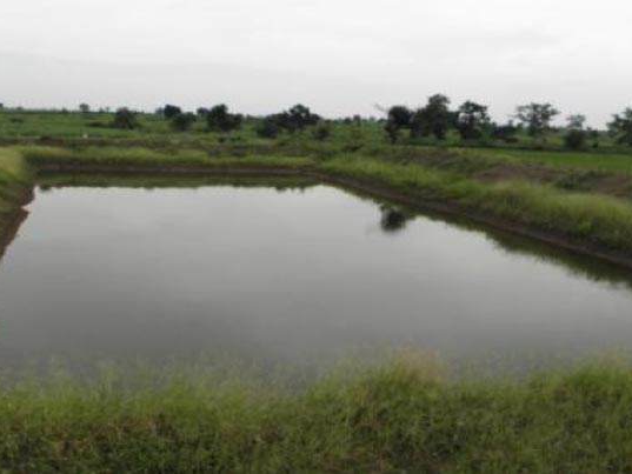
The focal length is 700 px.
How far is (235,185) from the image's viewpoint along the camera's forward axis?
107ft

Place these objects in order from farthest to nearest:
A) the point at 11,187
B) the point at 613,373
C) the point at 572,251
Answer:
the point at 11,187 > the point at 572,251 > the point at 613,373

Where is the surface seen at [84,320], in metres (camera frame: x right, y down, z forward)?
(-3.48, 1.25, 10.31)

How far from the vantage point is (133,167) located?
35.4 metres

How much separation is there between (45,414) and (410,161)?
30.8 metres

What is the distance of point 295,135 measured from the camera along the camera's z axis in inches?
1976

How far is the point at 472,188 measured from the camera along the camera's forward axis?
83.1ft

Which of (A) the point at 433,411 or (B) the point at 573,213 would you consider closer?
(A) the point at 433,411

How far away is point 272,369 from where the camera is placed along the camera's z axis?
8.64m

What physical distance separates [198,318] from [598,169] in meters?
18.9

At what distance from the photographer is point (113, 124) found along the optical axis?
2178 inches

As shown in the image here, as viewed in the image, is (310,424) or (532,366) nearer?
(310,424)

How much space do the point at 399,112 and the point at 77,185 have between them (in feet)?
88.5

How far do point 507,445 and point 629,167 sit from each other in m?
27.6

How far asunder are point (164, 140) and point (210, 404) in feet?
120

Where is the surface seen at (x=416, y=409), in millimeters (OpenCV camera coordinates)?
(821, 1429, 5871)

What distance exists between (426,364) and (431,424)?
3.02ft

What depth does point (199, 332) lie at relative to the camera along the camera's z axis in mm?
10092

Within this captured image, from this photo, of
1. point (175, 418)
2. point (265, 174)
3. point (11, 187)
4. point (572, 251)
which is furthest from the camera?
point (265, 174)

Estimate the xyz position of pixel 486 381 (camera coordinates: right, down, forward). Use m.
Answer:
(1.59, 1.35, 6.68)

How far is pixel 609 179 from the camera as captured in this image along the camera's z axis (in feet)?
76.9

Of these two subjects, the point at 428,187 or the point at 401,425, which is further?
the point at 428,187

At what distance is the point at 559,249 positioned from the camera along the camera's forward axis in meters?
18.5
